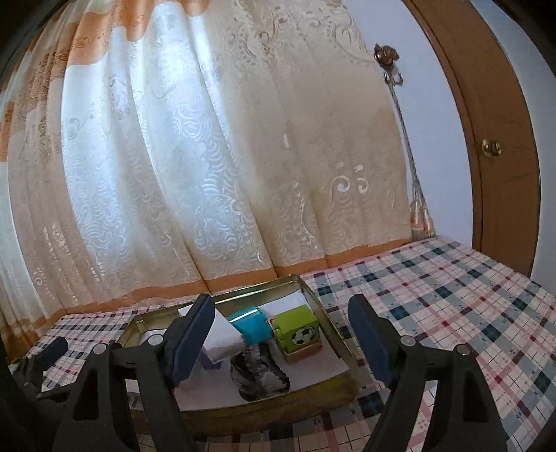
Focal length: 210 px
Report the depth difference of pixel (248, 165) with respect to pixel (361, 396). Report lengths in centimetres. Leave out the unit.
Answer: 21.0
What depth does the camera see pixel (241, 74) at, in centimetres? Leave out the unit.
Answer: 29.3
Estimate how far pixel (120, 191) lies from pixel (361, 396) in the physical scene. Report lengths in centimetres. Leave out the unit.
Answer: 53.3
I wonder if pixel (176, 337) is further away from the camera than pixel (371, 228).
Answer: No
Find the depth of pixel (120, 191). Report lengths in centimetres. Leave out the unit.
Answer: 35.9
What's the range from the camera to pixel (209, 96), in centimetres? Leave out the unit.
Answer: 30.0
